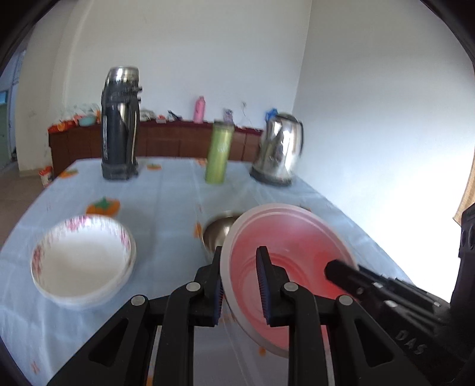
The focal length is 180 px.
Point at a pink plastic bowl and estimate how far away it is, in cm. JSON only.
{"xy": [300, 244], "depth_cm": 15.3}
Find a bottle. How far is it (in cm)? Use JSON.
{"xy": [200, 103], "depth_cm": 204.0}
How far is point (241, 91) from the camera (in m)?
2.202
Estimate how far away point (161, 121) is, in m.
1.884
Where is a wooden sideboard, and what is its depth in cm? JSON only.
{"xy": [182, 138], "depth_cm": 199.4}
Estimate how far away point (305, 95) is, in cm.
218.9
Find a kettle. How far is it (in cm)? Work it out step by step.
Pixel: (274, 164)
Edges: (260, 143), (300, 155)
Size in pixels = √((300 − 260)² + (155 − 143)²) = 42 px
Real size ≈ 14.3 cm
Depth = focal length × real size ÷ size in pixels = 180 × 14.3 ÷ 42 = 61.3 cm
